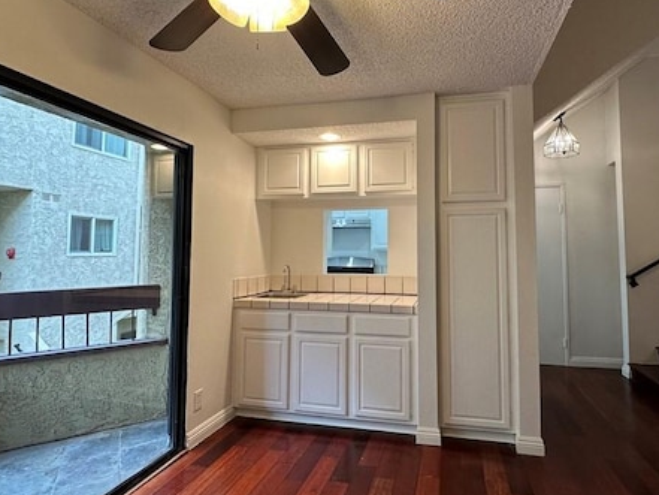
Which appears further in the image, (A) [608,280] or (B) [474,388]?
(A) [608,280]

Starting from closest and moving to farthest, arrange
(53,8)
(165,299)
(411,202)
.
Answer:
(53,8), (165,299), (411,202)

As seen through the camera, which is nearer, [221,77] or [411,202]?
[221,77]

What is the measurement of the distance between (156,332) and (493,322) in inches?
86.7

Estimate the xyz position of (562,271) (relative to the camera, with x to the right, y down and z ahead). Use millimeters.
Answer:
(2642, 263, 4359)

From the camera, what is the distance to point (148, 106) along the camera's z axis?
2438 mm

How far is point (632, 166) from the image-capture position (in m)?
3.88

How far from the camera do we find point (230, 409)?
129 inches

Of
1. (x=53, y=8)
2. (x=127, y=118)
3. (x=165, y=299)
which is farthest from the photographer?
(x=165, y=299)

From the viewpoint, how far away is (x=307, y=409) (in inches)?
122

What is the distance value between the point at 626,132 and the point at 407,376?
3.45 m

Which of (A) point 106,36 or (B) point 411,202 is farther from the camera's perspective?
(B) point 411,202

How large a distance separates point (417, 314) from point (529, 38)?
5.94 ft

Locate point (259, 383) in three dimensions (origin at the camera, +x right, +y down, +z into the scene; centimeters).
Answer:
(-52, 103, 322)

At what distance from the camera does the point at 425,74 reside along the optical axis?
2.46 metres

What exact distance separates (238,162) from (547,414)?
319 centimetres

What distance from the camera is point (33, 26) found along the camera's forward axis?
182cm

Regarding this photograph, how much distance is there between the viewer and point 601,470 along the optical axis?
2.30m

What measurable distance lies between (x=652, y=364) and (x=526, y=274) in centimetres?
253

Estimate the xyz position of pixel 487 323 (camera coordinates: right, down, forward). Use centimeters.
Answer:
(109, 51, 270)

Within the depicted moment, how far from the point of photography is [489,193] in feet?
8.84

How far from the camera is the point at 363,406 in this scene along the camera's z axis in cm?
294

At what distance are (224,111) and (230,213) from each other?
78cm
